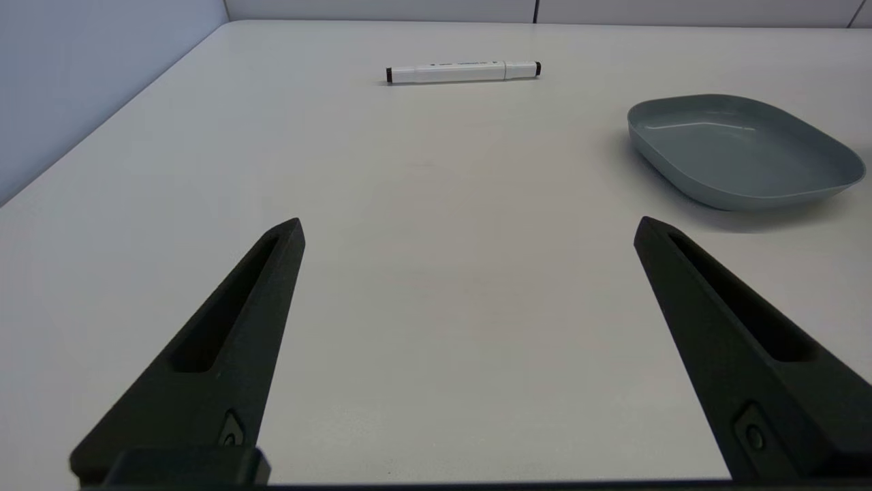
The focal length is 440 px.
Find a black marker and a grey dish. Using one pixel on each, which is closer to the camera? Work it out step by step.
Black marker: at (463, 71), depth ≈ 42.4 cm
Grey dish: at (742, 150), depth ≈ 33.2 cm
Comparison: 33.2 < 42.4
Answer: grey dish
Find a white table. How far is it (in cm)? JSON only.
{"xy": [436, 307], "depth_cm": 22.4}
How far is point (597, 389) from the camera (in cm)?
19.1
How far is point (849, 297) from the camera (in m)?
0.23
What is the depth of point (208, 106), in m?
0.39
